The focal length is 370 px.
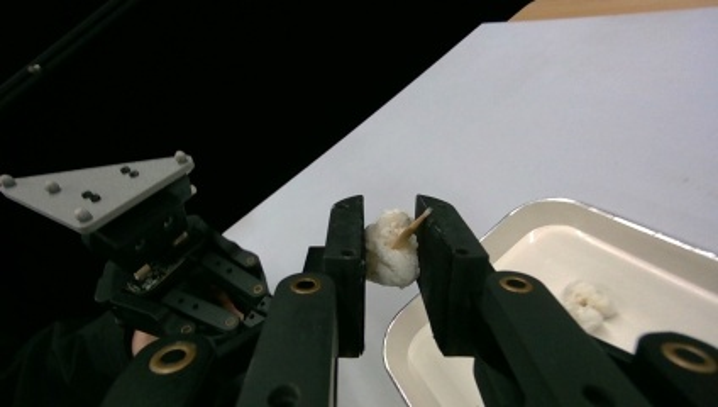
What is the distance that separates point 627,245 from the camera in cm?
19.4

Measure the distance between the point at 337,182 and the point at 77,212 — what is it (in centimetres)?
30.6

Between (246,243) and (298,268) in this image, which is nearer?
(298,268)

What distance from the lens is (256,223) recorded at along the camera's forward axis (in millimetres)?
496

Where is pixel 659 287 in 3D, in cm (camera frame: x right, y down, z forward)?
(14.6, 4.1, 17.7)

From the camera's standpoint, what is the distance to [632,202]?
21.8 centimetres

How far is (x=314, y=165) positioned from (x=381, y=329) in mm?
322

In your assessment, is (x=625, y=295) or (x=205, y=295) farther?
(x=205, y=295)

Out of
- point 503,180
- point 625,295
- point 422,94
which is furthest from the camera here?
point 422,94

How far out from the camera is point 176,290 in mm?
205

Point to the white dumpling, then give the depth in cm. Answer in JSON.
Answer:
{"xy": [390, 248], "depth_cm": 9.1}

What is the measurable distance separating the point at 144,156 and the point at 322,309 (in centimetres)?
113.0

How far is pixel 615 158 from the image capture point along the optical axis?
0.247m

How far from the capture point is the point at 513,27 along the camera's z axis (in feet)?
1.604

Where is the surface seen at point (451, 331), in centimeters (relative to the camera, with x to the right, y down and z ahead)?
(2.0, 2.8, 7.9)

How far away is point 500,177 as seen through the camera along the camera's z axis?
298mm

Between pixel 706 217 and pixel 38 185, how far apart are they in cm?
33.1

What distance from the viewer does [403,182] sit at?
370mm
